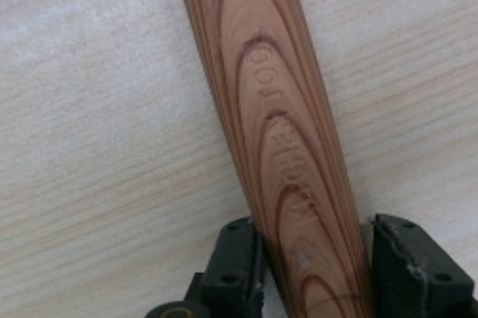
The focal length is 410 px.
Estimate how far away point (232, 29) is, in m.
0.079
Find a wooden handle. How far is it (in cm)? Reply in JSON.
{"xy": [249, 25], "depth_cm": 7.9}
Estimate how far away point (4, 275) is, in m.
0.124
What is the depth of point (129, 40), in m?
0.107
